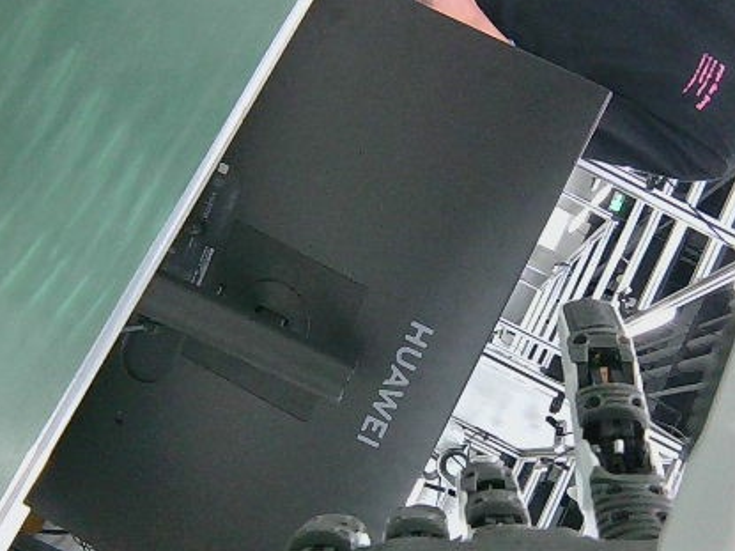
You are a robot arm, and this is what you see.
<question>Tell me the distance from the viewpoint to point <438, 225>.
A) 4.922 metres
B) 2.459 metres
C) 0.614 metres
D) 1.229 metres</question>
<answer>C</answer>
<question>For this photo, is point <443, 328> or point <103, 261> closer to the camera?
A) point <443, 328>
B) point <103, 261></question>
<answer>B</answer>
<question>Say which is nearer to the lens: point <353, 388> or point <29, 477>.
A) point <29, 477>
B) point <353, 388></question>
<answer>A</answer>
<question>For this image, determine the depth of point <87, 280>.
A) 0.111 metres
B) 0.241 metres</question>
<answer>B</answer>
